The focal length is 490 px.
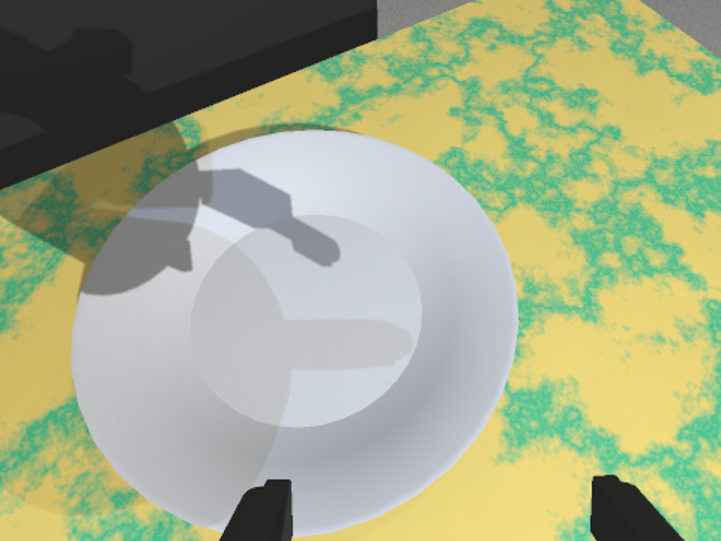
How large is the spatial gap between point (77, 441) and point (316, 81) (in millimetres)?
246

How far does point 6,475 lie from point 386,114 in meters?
0.268

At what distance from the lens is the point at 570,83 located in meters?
0.319

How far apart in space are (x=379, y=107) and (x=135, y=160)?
152 mm

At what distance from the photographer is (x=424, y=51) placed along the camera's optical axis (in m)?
0.340

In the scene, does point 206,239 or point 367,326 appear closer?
point 367,326

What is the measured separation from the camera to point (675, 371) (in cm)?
22.3

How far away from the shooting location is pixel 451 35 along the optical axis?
1.138ft

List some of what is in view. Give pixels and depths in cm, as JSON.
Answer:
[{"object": "plate", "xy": [295, 329], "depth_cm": 24.1}]

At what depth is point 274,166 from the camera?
274mm

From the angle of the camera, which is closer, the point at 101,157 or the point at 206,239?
the point at 206,239

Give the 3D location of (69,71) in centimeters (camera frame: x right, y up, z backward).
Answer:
(-34.4, 23.7, -60.9)

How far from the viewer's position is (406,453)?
198 millimetres

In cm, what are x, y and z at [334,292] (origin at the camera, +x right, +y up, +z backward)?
(-1.3, -1.1, -24.9)

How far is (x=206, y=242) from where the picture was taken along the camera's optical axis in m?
0.263

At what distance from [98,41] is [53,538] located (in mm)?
573

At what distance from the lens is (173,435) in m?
0.210
